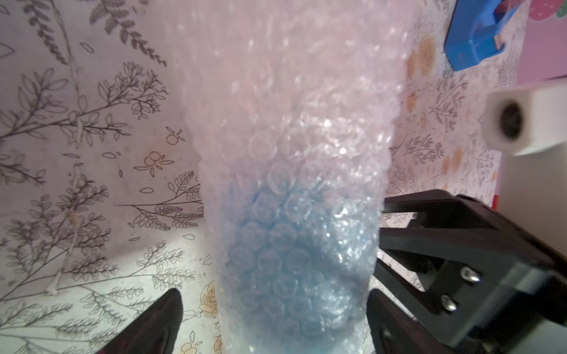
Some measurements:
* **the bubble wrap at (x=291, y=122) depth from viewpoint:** 6.0 cm
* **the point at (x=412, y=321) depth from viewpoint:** 7.0 cm
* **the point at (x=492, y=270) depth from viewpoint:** 9.9 cm
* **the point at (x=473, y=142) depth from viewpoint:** 33.8 cm
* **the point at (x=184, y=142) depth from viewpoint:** 11.6 cm
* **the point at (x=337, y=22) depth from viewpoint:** 5.3 cm
